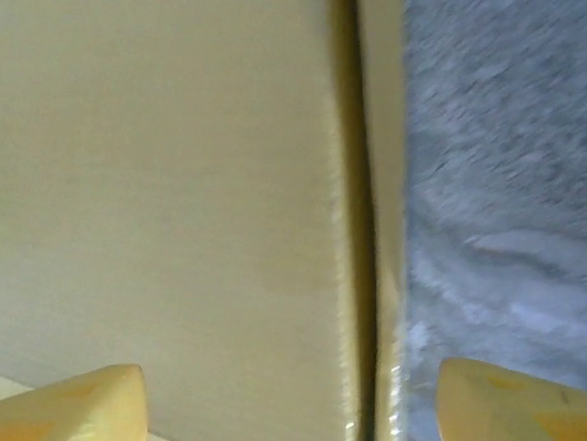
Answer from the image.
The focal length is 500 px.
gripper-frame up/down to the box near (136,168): 28 mm up
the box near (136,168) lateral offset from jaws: 37 mm left
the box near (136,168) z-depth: 118 mm
